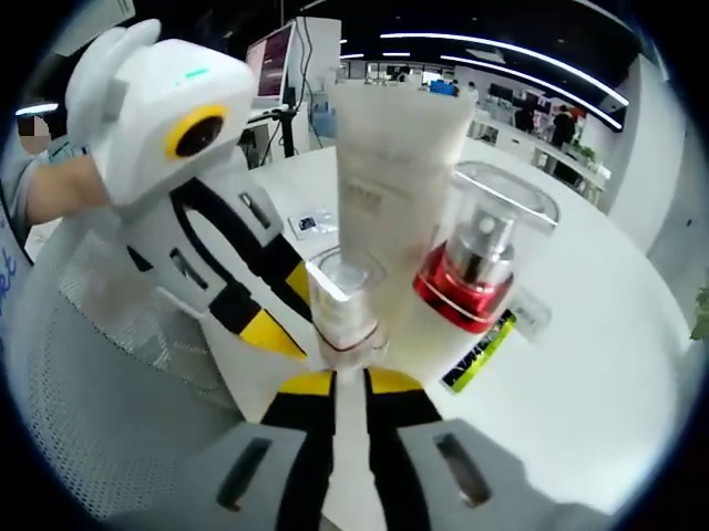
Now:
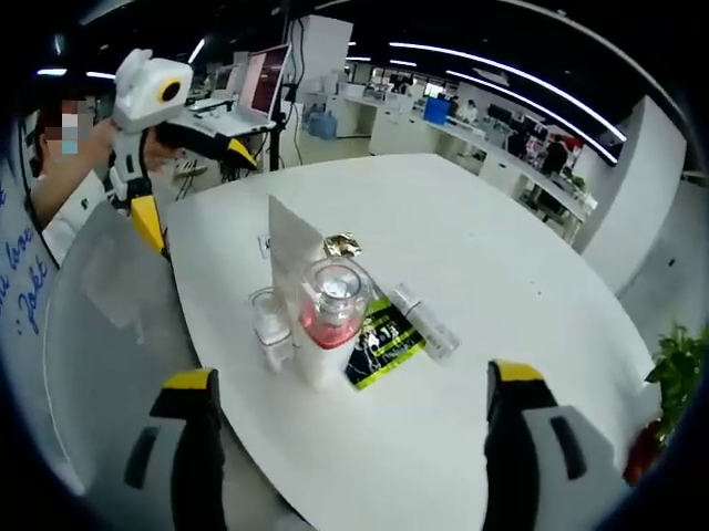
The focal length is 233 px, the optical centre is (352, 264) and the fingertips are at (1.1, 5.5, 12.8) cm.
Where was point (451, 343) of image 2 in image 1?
[544, 313]
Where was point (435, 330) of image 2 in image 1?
[527, 302]
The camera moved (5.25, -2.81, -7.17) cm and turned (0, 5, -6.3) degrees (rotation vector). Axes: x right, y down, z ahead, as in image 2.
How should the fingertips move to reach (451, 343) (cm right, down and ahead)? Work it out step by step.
Match in image 1: (544, 313)
Lens distortion: too large to triangulate
Estimated depth: about 26.7 cm
Right of the camera: about 12.7 cm
Down from the camera: about 10.2 cm
Offset = (right, down, depth) - fingertips = (12.7, 10.2, 26.7) - (1.1, 5.5, 12.8) = (11.6, 4.7, 13.9) cm
Would closing now pinch that exact spot? no
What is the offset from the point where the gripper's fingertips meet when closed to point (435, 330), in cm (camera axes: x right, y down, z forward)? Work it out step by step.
Match in image 1: (527, 302)
Lens distortion: too large to triangulate
Estimated depth: about 28.0 cm
Right of the camera: about 10.7 cm
Down from the camera: about 8.6 cm
Offset = (right, down, depth) - fingertips = (10.7, 8.6, 28.0) - (1.1, 5.5, 12.8) = (9.6, 3.1, 15.2) cm
Would closing now pinch that exact spot? no
